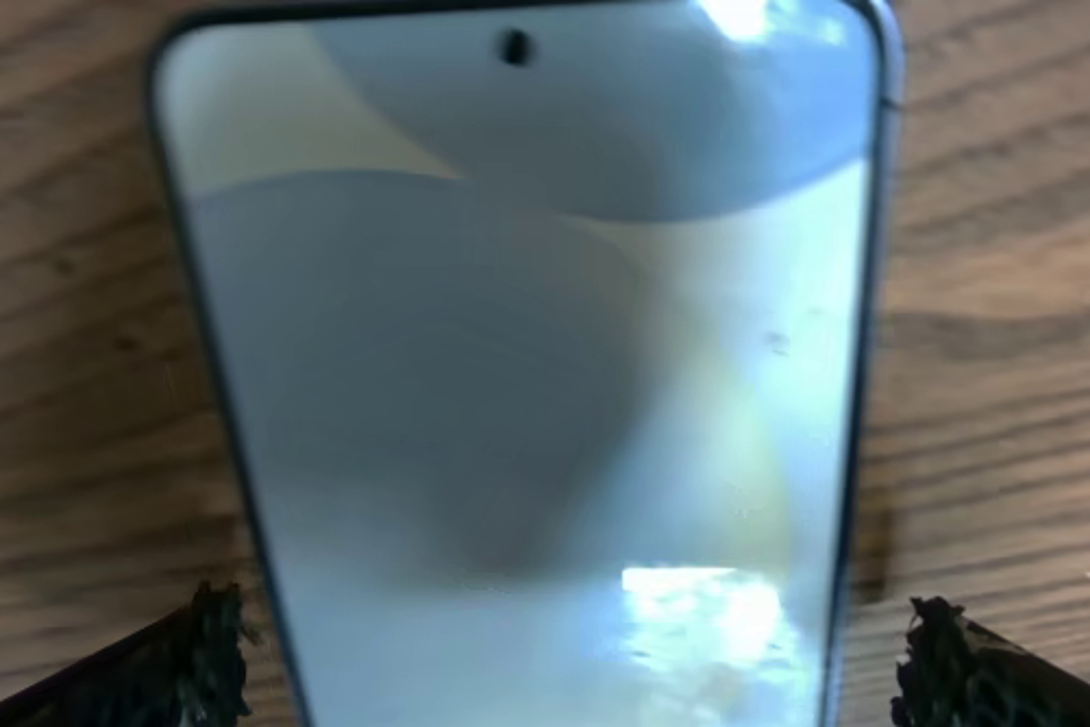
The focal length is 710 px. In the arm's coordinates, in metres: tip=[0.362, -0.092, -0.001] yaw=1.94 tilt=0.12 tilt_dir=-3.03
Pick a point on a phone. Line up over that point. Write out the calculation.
Phone: pixel (529, 203)
Where the gripper would land: (575, 615)
Offset right in the image ~ -0.005 m
Offset up in the image ~ 0.057 m
Image right, in the arm's axes = (cos(yaw), sin(yaw)) = (cos(1.94), sin(1.94)) = (-0.361, 0.933)
Image up, in the arm's axes = (-sin(yaw), cos(yaw)) = (-0.933, -0.361)
Move = offset right * image right + offset up * image up = -0.005 * (-0.361, 0.933) + 0.057 * (-0.933, -0.361) = (-0.051, -0.025) m
Goal = tip + move = (0.362, -0.092) + (-0.051, -0.025) = (0.311, -0.117) m
Distance to move = sqrt((-0.051)**2 + (-0.025)**2) = 0.057 m
Lined up before moving (within 0.02 m)? 0.057 >= 0.02, so no
